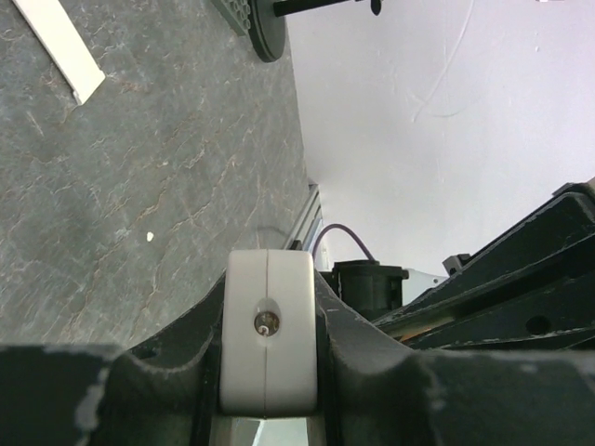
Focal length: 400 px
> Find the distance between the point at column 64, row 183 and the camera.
0.193m
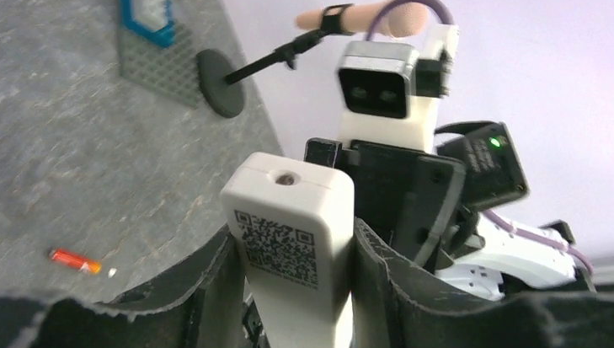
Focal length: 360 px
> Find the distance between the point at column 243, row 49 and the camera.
0.719m
